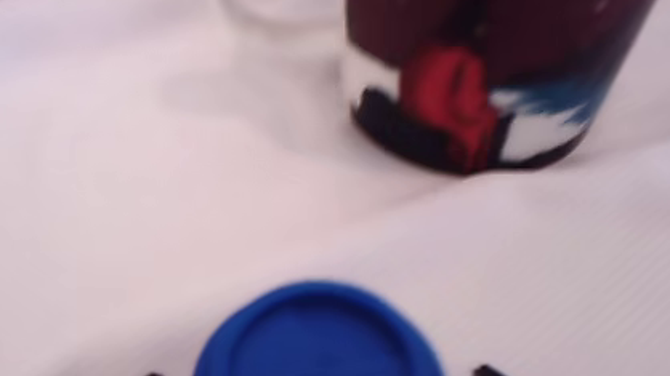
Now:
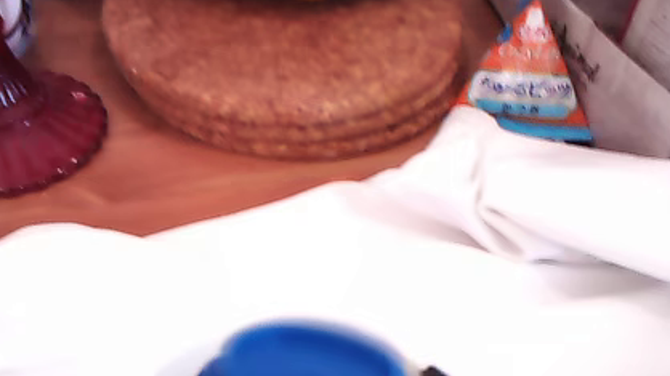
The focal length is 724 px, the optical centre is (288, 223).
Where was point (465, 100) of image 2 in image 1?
out of view
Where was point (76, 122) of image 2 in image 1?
out of view
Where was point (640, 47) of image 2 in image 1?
out of view
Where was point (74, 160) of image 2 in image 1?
out of view
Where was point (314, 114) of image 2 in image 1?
out of view
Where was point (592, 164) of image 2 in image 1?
out of view
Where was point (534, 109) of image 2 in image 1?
out of view
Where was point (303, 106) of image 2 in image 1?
out of view
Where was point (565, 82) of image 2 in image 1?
out of view
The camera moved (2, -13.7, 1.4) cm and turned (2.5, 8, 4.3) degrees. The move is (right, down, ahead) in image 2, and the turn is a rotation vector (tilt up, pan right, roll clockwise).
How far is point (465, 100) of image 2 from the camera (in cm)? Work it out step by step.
Match in image 1: out of view, so can't triangulate
Estimated depth ≈ 36.0 cm
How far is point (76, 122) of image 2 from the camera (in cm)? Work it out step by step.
Match in image 1: out of view, so can't triangulate
Estimated depth ≈ 33.6 cm
